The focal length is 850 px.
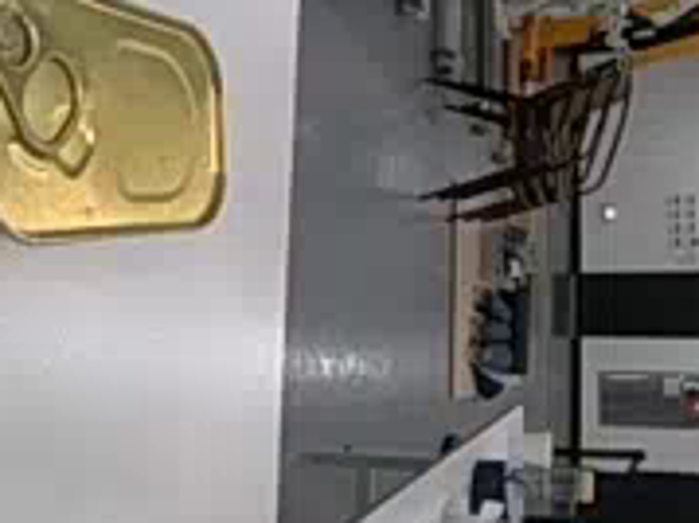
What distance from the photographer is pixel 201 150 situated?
9.19 inches

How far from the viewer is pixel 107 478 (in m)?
0.281

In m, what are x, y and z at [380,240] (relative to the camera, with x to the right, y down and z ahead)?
(0.136, -0.092, 3.587)

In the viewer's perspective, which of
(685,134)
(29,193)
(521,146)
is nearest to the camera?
(29,193)

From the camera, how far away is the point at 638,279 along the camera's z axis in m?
8.289

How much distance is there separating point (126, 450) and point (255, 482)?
107 millimetres

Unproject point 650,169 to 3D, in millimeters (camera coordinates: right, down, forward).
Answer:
(2974, -910, 8230)

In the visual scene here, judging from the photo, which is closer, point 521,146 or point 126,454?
point 126,454

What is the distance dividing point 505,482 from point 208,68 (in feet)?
3.879

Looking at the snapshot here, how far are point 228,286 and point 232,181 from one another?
4.6cm

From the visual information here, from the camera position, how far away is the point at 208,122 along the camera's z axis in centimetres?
23.8

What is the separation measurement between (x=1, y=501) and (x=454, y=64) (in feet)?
13.329

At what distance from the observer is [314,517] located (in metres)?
2.753

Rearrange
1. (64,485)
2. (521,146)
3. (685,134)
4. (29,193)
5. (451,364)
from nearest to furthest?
1. (29,193)
2. (64,485)
3. (521,146)
4. (451,364)
5. (685,134)

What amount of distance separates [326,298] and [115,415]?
2742 millimetres

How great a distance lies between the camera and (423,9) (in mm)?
3617

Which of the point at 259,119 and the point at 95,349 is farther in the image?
the point at 259,119

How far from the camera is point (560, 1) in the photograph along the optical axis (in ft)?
19.024

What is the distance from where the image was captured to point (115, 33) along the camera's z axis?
0.199 meters

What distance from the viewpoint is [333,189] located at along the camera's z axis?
3126mm

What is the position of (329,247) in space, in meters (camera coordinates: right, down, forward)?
(-0.068, -0.050, 3.085)

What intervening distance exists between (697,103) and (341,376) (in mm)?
6327

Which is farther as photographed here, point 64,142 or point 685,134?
point 685,134
